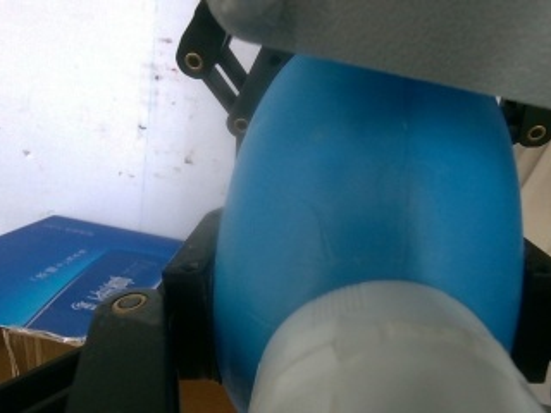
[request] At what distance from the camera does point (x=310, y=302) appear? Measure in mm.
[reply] 66
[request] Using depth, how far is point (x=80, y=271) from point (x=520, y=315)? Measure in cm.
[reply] 30.3
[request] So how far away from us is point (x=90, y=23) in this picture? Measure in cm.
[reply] 33.3
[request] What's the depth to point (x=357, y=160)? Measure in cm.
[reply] 6.8
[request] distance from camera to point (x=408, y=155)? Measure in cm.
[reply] 6.6
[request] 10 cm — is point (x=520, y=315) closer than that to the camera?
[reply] Yes.
